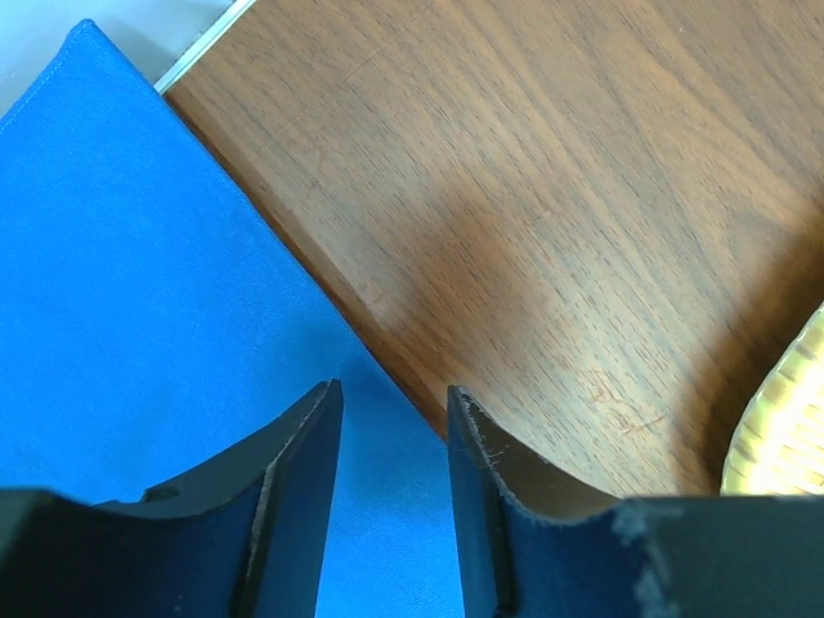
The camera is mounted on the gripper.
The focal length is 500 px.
(1) Distance from the jaw tips to the blue cloth at (164, 327) along the approach axis? (in centimeters) Digits only.
Solution: 2.6
(2) Side offset from my fingertips to the blue cloth at (164, 327)? (in centimeters) Digits only. Count right as positive.
Solution: -7.6
